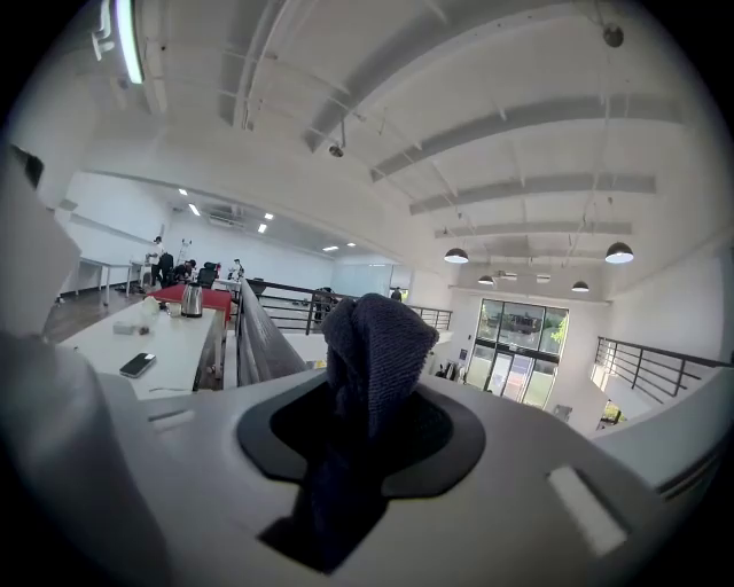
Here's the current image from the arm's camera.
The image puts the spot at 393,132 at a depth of 2.16 m.
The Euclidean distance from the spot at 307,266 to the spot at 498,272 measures 7.79 m.
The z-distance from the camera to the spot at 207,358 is 1.50 m.
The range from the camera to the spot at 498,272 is 4.80 m.
